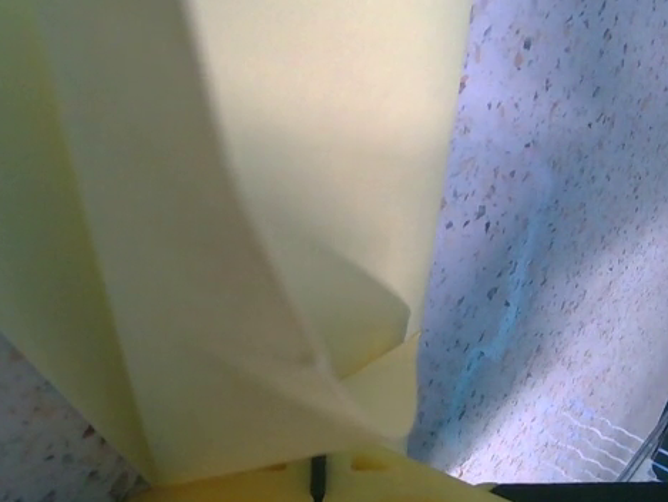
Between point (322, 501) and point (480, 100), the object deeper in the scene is point (480, 100).
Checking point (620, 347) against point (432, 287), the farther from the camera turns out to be point (620, 347).
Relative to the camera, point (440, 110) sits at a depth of 86 mm.
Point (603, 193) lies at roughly 166 mm from the camera.
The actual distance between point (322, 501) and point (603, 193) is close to 135 mm.
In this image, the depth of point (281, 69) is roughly 61 mm.
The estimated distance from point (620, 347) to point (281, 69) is 260 mm.
